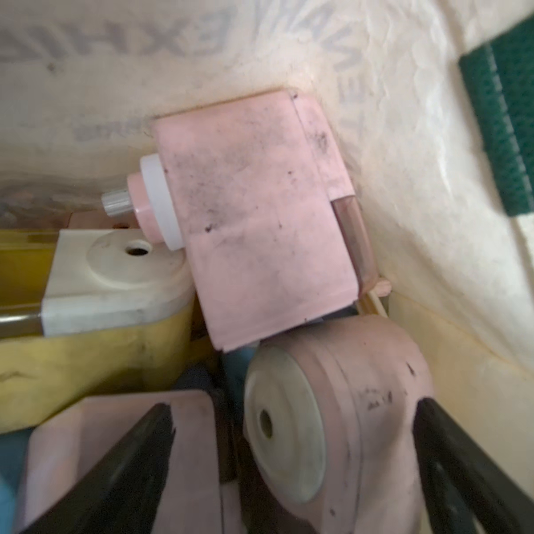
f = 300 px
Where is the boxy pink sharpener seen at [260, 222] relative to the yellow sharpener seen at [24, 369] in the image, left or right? right
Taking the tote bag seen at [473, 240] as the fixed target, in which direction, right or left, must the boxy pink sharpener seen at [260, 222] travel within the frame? right
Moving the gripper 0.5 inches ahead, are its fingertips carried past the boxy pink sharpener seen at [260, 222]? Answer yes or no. no
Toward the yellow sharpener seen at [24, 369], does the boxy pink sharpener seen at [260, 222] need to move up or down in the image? down
